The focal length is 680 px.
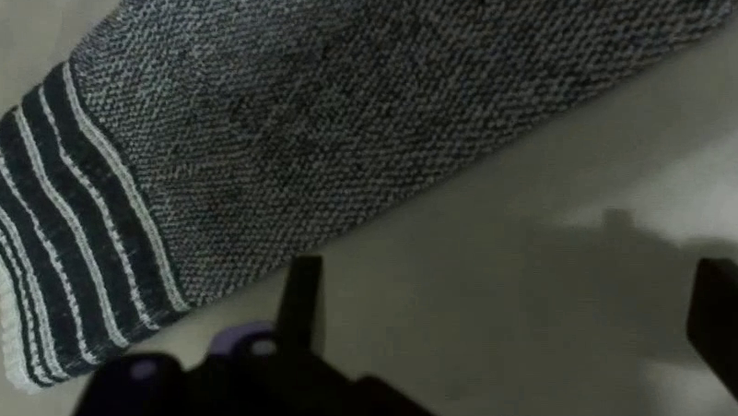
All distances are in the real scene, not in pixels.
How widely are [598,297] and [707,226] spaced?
0.142ft

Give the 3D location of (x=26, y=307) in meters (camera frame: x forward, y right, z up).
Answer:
(0.312, -0.155, -0.045)

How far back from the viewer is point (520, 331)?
25.0 centimetres

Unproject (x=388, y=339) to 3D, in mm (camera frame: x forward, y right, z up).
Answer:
(271, 8, -53)

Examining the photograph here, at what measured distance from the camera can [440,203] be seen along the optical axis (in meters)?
0.261

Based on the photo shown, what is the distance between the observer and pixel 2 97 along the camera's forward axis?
35.8cm

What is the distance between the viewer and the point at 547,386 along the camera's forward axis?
246 mm

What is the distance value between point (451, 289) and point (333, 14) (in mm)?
114

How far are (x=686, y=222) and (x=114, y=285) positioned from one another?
22.5 centimetres

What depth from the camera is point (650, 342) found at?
0.231 meters

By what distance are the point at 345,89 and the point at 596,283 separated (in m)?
0.117

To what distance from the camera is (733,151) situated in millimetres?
219

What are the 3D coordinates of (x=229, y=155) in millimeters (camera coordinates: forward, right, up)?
(277, -57, 21)

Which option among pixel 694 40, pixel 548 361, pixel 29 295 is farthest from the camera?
pixel 29 295

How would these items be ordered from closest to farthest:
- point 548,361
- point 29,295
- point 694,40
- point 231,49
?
point 694,40 → point 548,361 → point 231,49 → point 29,295

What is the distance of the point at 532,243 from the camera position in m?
0.247

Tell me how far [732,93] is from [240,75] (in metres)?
0.179

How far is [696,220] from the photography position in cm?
22.4

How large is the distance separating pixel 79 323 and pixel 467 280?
0.544 feet

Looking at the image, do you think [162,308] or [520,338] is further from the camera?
[162,308]

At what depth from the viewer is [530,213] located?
0.247 m

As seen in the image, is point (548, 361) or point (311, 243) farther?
point (311, 243)

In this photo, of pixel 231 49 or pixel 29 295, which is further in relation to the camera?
pixel 29 295
